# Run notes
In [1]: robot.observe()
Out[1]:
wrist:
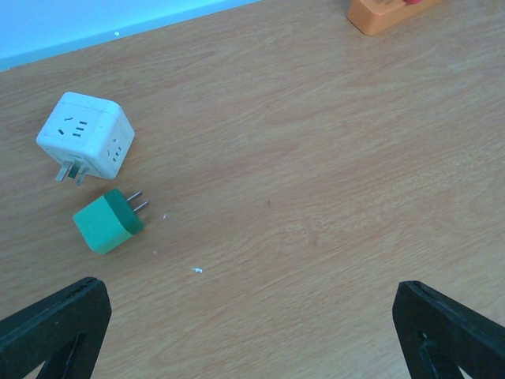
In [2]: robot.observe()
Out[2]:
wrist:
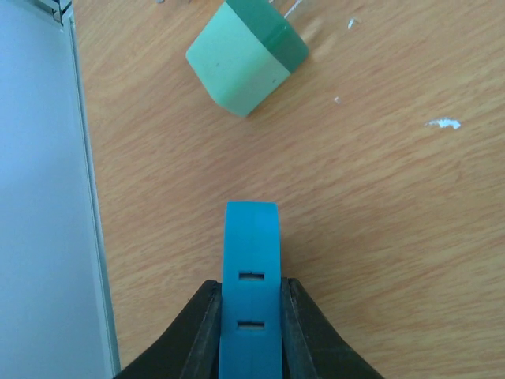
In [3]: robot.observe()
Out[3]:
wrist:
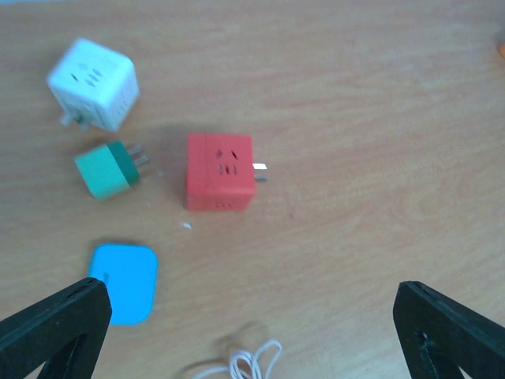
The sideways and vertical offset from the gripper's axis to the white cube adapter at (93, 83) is 144 millimetres left and 36 millimetres up.
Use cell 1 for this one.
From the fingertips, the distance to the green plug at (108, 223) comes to 208 millimetres.
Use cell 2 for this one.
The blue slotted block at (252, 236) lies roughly 20 millimetres from the fingertips.
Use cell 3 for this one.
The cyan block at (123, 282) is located 205 millimetres from the end effector's fingertips.
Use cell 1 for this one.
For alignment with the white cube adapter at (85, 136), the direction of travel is left.
